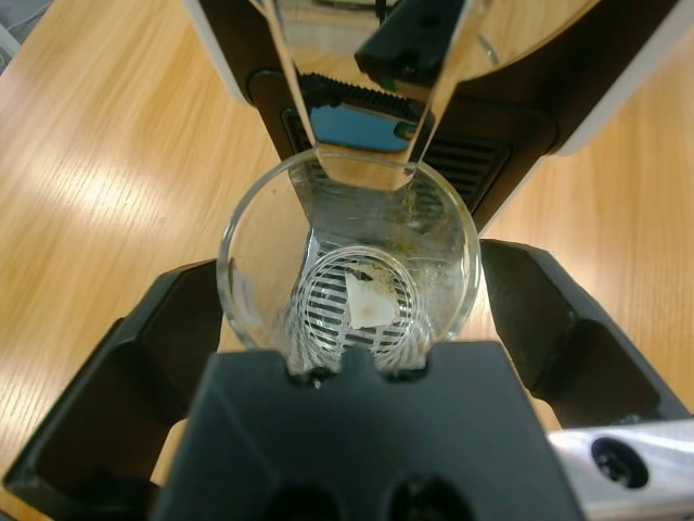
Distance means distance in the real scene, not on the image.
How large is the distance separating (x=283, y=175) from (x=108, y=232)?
0.607 ft

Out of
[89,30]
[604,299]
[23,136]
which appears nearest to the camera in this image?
[604,299]

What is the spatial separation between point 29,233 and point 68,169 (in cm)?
5.3

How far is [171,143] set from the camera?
23.4cm

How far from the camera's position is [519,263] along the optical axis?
0.094 metres

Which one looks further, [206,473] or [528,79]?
[528,79]

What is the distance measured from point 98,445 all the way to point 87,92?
1.022ft

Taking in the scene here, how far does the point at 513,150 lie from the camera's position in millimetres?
92

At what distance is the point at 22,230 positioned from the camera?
0.220 metres

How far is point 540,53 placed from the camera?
6.3cm

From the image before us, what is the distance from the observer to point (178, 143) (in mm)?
234

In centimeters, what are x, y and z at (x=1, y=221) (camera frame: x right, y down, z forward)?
(-25.4, -4.3, 22.3)

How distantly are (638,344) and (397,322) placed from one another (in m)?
0.143

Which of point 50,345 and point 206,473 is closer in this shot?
point 206,473

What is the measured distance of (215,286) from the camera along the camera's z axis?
103 mm

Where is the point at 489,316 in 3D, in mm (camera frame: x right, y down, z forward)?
(81, 21, 192)

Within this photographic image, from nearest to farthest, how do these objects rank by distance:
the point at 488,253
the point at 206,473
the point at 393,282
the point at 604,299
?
the point at 206,473, the point at 488,253, the point at 393,282, the point at 604,299

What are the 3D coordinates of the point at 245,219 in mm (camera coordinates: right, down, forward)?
(-32, -18, 95)

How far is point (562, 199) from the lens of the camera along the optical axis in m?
0.209

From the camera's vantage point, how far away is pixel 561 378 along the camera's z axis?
0.080 metres

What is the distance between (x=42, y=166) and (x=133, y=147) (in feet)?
0.235

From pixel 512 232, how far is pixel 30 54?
16.94 inches

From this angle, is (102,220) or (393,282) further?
(102,220)
